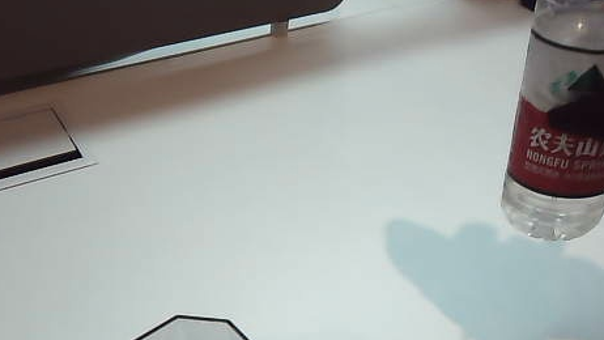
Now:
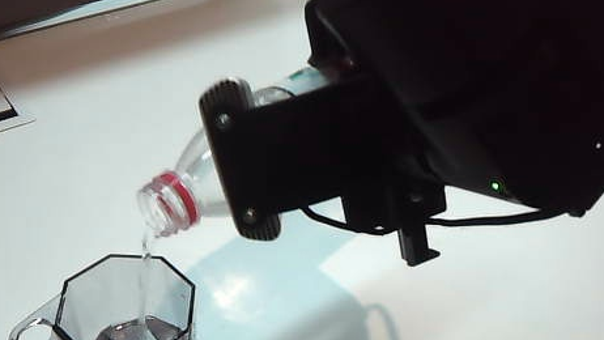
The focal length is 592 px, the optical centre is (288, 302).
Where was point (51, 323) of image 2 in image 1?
out of view
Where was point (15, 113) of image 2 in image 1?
[78, 154]
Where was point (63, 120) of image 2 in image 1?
[124, 164]
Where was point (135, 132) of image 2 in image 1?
[194, 179]
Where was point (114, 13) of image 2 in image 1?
[177, 58]
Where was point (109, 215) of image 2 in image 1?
[166, 263]
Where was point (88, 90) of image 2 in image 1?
[149, 135]
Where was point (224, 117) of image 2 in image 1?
moved
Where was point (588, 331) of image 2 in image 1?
out of view
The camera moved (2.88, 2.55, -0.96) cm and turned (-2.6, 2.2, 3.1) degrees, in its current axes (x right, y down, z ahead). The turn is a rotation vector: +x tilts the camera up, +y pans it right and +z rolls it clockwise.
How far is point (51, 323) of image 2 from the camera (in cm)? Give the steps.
Match in image 1: out of view, so can't triangulate
Estimated depth ≈ 33.7 cm
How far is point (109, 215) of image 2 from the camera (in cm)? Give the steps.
Match in image 1: (166, 263)
Lens distortion: small
With the camera's turn undone = (166, 263) rotated by (2.6, -2.2, -3.1) degrees = (139, 243)
Disparity in x = 139 - 109 = 30 px
Pixels from centre = 139 - 288 = -149 px
Depth = (focal length × move right - pixels from centre × move ahead) / disparity = (592 × 2.88 - (-149) × (-0.96)) / 30 = (1704.96 - 143.04) / 30 = 1561.92 / 30 = 52.1 cm
